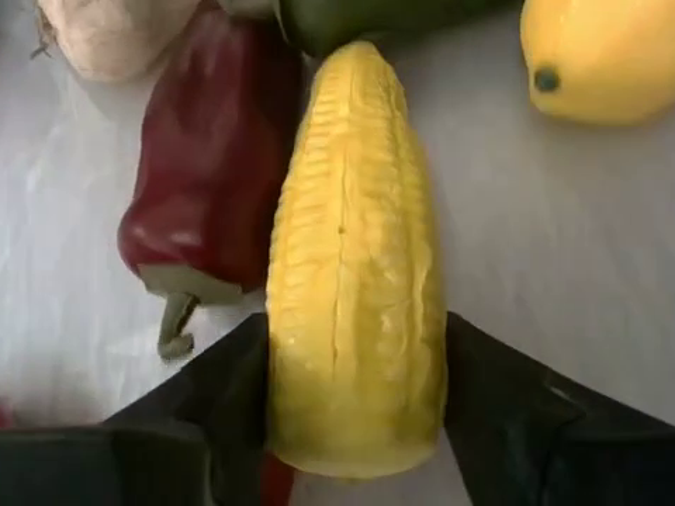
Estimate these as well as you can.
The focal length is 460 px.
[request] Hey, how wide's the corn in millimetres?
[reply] 35
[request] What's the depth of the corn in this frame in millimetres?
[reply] 86
